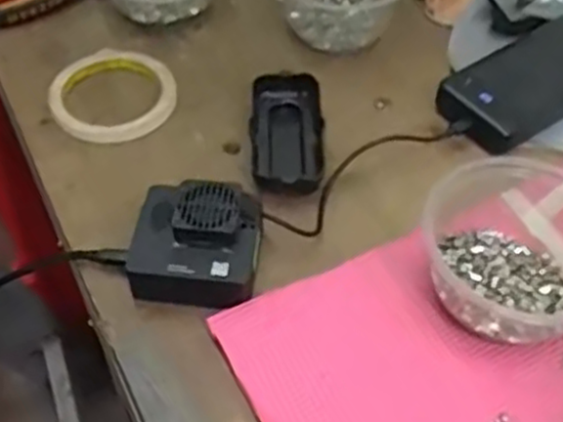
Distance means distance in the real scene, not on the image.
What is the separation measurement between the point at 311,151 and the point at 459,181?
0.124m

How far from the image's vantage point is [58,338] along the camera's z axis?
3.457ft

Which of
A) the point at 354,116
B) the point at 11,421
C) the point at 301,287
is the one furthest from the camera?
the point at 11,421

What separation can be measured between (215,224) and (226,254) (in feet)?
0.066

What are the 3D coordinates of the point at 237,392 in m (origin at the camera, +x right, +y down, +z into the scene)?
(-0.026, 0.104, 0.426)

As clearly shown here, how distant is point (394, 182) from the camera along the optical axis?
21.06 inches

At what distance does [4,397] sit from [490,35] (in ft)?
3.015

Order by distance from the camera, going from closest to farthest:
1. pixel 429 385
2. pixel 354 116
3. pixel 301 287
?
pixel 429 385
pixel 301 287
pixel 354 116

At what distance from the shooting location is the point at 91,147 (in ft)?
1.796

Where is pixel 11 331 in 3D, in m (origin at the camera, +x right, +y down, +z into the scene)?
(-0.376, 0.168, 1.020)

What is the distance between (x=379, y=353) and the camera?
435 mm

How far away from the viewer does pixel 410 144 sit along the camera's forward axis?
0.544m

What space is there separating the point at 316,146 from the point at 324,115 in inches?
1.00

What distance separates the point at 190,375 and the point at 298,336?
68 millimetres

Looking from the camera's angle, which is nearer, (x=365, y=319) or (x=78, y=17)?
(x=365, y=319)

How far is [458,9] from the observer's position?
0.632 meters

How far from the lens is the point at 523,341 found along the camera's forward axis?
1.437ft

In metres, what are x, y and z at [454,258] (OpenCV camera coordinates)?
(0.106, 0.029, 0.461)

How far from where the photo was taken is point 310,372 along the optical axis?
43.2cm

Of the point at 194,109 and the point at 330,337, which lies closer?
the point at 330,337

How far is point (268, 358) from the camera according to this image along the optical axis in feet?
1.422

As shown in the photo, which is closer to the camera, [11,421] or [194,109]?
[194,109]

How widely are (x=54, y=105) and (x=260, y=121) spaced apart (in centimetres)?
15.9
